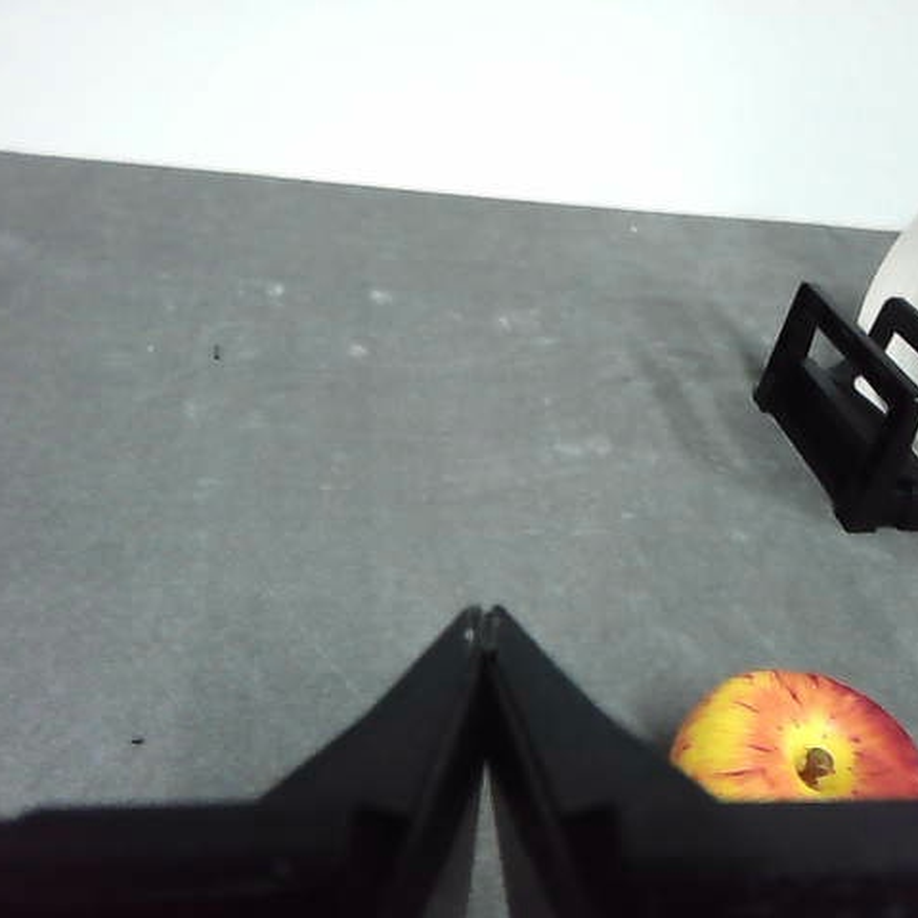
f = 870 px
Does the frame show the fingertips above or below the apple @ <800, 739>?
above
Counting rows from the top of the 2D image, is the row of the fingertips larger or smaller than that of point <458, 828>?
smaller
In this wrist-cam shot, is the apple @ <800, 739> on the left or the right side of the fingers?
right
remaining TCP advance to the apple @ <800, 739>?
8.8 cm
